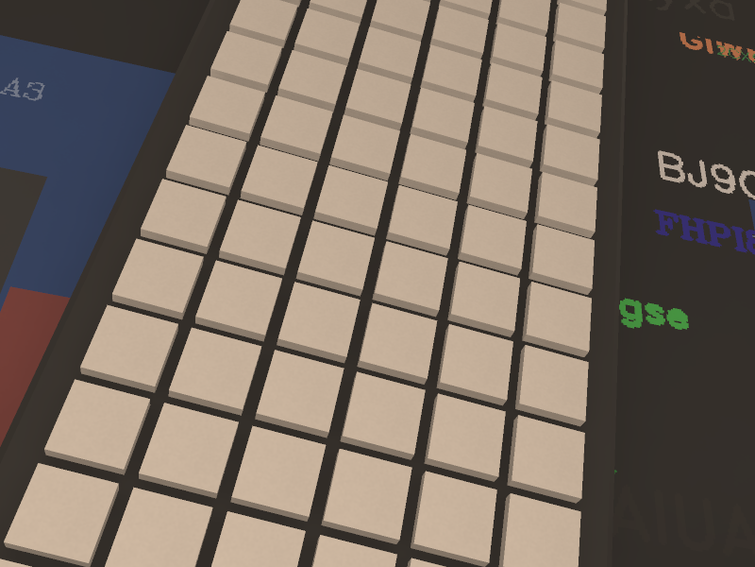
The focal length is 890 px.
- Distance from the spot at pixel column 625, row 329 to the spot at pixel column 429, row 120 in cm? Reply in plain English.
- It's about 7.9cm.
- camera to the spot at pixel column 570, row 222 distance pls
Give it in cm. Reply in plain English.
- Its depth is about 23.7cm.
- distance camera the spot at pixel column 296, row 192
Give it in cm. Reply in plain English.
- I'd estimate 22.3cm.
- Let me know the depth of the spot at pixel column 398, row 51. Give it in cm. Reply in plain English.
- The spot at pixel column 398, row 51 sits about 26.0cm away.
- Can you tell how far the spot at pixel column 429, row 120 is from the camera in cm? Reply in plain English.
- The spot at pixel column 429, row 120 sits about 24.7cm away.
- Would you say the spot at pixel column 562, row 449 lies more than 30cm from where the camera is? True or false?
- false
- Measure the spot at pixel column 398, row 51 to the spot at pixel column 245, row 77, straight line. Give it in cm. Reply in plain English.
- Estimated: 4.8cm.
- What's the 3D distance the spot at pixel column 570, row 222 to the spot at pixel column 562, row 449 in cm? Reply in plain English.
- roughly 6.6cm
